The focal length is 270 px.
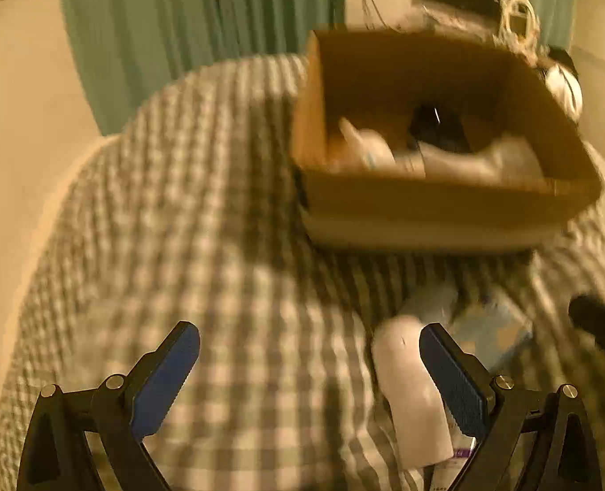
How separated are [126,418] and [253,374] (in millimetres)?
80

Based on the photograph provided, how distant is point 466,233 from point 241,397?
16.2cm

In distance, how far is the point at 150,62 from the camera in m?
0.789

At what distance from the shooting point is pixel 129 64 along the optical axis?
26.45 inches

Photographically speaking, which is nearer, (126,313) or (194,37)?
(126,313)

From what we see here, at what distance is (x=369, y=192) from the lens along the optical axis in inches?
5.11

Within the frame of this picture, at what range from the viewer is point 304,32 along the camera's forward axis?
1.573 m

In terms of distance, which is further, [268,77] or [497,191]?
[268,77]

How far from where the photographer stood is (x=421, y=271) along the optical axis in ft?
0.669

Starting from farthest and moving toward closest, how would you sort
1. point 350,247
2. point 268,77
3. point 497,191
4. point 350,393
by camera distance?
1. point 268,77
2. point 350,247
3. point 350,393
4. point 497,191

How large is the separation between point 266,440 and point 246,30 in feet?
7.346

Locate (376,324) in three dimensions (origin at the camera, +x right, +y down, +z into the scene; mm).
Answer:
(55, 59, 191)

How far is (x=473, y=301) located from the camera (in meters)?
0.176

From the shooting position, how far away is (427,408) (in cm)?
12.1

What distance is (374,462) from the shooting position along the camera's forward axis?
10.8 cm

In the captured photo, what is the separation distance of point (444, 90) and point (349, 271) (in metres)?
0.222

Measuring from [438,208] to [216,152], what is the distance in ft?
0.560

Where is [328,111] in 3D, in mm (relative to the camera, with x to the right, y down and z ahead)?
(28, -149, 274)

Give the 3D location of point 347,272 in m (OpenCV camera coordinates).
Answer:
(0.036, 0.021, 0.213)

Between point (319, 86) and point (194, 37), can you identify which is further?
point (194, 37)

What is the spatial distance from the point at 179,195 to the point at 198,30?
158.5 centimetres

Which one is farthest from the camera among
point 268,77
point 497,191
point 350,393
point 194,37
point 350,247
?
point 194,37

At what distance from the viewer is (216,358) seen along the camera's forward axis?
0.122 m
